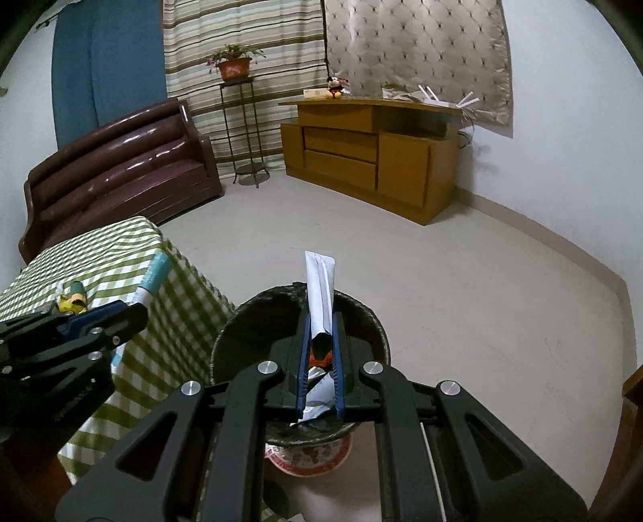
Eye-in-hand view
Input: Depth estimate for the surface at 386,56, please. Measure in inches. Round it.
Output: 52in
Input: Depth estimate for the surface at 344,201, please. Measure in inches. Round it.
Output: 65in
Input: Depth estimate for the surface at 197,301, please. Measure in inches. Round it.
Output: 14in
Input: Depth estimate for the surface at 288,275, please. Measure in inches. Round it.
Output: 44in
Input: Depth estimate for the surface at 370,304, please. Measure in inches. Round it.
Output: 37in
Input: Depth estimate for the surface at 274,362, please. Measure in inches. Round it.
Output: 3in
